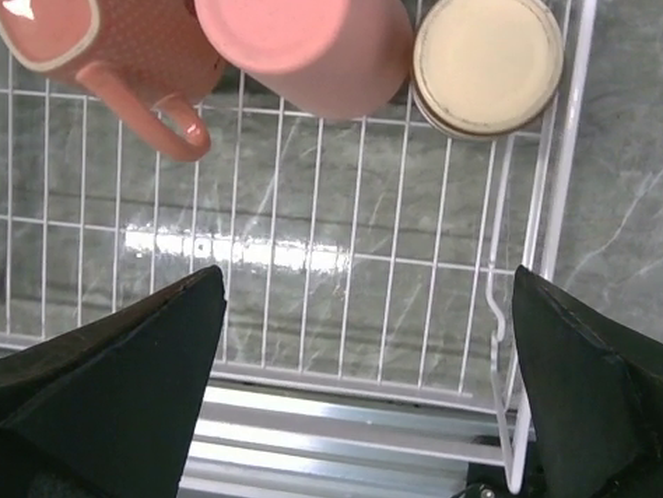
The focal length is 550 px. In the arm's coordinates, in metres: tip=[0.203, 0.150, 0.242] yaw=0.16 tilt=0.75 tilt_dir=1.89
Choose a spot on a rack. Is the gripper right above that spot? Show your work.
Rack: pixel (346, 232)
Spot straight below the gripper: (429, 197)
Offset right in the image ~ -0.058 m
Offset up in the image ~ -0.026 m
Image right, in the arm's axes = (cos(yaw), sin(yaw)) = (cos(0.16), sin(0.16)) = (0.987, 0.159)
Image up, in the arm's axes = (-sin(yaw), cos(yaw)) = (-0.159, 0.987)
Move = offset right * image right + offset up * image up = -0.058 * (0.987, 0.159) + (-0.026) * (-0.159, 0.987) = (-0.053, -0.035) m
Target = tip + move = (0.203, 0.150) + (-0.053, -0.035) = (0.150, 0.115) m
Length of the move = sqrt((-0.053)**2 + (-0.035)**2) = 0.064 m
Lined up (within 0.02 m)? 0.064 >= 0.02, so no
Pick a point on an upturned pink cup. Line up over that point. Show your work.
Upturned pink cup: pixel (297, 2)
Spot straight below the gripper: (429, 197)
Offset right in the image ~ -0.034 m
Offset up in the image ~ 0.088 m
Image right, in the arm's axes = (cos(yaw), sin(yaw)) = (cos(0.16), sin(0.16)) = (0.987, 0.159)
Image up, in the arm's axes = (-sin(yaw), cos(yaw)) = (-0.159, 0.987)
Move = offset right * image right + offset up * image up = -0.034 * (0.987, 0.159) + 0.088 * (-0.159, 0.987) = (-0.048, 0.081) m
Target = tip + move = (0.203, 0.150) + (-0.048, 0.081) = (0.155, 0.231) m
Length of the move = sqrt((-0.048)**2 + 0.081**2) = 0.094 m
Lined up already (within 0.02 m)? 0.094 >= 0.02, so no
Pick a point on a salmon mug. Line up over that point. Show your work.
Salmon mug: pixel (94, 23)
Spot straight below the gripper: (429, 197)
Offset right in the image ~ -0.134 m
Offset up in the image ~ 0.090 m
Image right, in the arm's axes = (cos(yaw), sin(yaw)) = (cos(0.16), sin(0.16)) = (0.987, 0.159)
Image up, in the arm's axes = (-sin(yaw), cos(yaw)) = (-0.159, 0.987)
Move = offset right * image right + offset up * image up = -0.134 * (0.987, 0.159) + 0.090 * (-0.159, 0.987) = (-0.147, 0.068) m
Target = tip + move = (0.203, 0.150) + (-0.147, 0.068) = (0.056, 0.218) m
Length of the move = sqrt((-0.147)**2 + 0.068**2) = 0.162 m
Lined up already (within 0.02 m)? 0.162 >= 0.02, so no
